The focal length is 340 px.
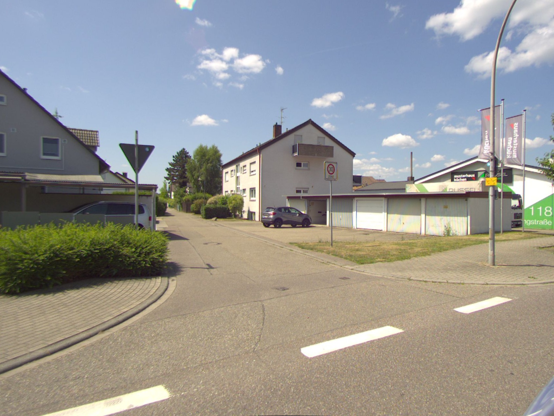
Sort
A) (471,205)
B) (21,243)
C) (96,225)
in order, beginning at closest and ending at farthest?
(21,243) < (96,225) < (471,205)

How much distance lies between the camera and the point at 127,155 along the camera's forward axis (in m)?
8.87

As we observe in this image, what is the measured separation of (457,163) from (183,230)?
2640cm

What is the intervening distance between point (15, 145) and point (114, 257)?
2016 centimetres

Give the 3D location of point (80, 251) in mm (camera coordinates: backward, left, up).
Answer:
(-6815, 3804, -799)

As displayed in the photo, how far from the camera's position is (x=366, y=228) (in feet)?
77.3

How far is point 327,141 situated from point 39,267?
34060mm

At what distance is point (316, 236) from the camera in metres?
17.4

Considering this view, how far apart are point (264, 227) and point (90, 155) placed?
12.9 meters

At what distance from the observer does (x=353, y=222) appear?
2499 centimetres

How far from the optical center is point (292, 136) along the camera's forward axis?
119 feet

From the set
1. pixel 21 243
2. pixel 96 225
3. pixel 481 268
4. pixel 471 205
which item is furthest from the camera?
pixel 471 205

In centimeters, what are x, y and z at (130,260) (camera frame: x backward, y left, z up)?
(-747, 313, -107)

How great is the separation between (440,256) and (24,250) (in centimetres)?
1036

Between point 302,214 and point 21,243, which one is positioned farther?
point 302,214

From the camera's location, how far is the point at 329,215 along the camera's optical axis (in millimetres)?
27096

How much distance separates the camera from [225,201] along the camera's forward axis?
138ft

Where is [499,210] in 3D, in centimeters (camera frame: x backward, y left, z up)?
(-1989, -1323, -15)

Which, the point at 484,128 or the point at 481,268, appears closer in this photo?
the point at 481,268

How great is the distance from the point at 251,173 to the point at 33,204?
22.8 metres

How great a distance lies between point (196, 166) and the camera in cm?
6394

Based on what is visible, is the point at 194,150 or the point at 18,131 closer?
the point at 18,131

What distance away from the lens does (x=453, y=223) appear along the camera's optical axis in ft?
61.8
